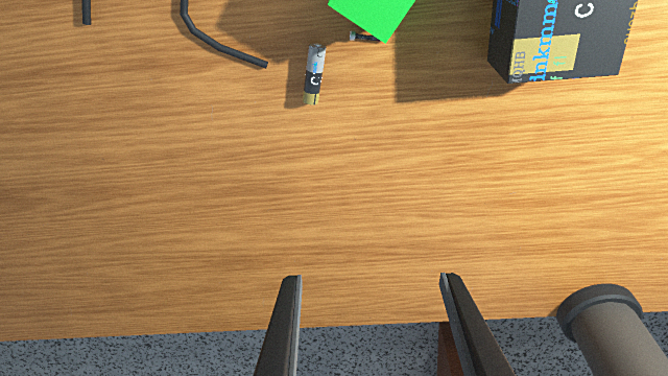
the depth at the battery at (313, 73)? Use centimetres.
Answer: about 36.9 centimeters
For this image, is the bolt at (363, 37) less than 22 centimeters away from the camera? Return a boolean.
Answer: false
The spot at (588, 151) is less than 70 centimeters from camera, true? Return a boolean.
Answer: true
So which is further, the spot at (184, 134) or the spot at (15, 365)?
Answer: the spot at (15, 365)
